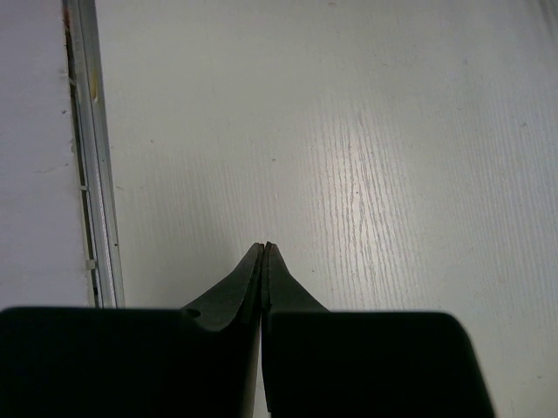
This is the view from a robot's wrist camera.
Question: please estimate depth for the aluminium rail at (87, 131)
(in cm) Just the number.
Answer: 28.1

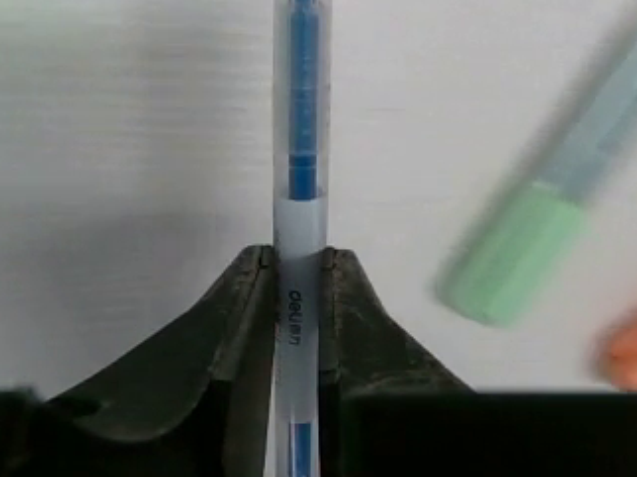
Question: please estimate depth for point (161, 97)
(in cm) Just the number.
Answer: 19.2

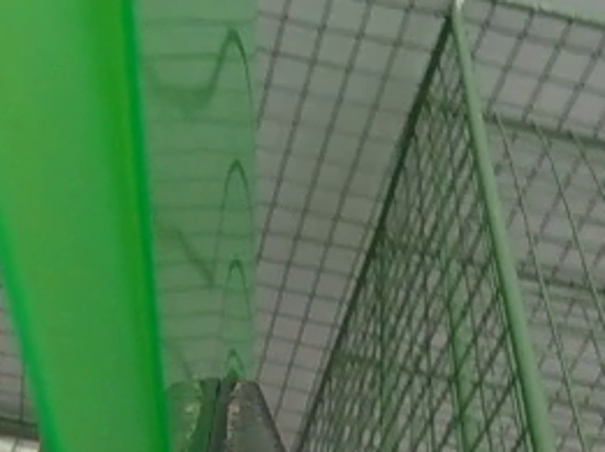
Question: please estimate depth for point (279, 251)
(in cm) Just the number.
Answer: 36.5

